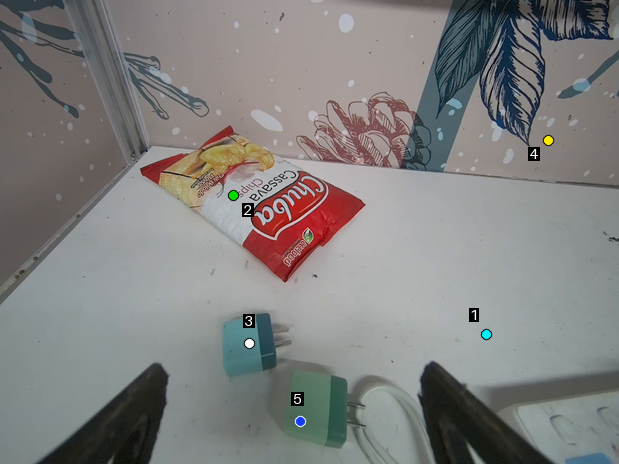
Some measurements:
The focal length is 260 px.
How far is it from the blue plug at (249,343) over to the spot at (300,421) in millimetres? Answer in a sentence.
The distance of the blue plug at (249,343) from the spot at (300,421) is about 67 mm.

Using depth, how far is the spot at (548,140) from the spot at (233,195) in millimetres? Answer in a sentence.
As the crow flies, the spot at (548,140) to the spot at (233,195) is 592 mm.

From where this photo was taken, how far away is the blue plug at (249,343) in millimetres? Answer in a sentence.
The estimated depth of the blue plug at (249,343) from the camera is 225 mm.

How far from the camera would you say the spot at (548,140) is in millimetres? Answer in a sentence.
The z-distance from the camera to the spot at (548,140) is 520 mm.

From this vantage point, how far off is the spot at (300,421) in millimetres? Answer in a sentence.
The camera is separated from the spot at (300,421) by 192 mm.

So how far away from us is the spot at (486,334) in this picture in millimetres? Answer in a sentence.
The camera is separated from the spot at (486,334) by 287 mm.

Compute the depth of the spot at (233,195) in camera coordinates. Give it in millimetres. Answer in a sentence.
The spot at (233,195) is at a depth of 337 mm.

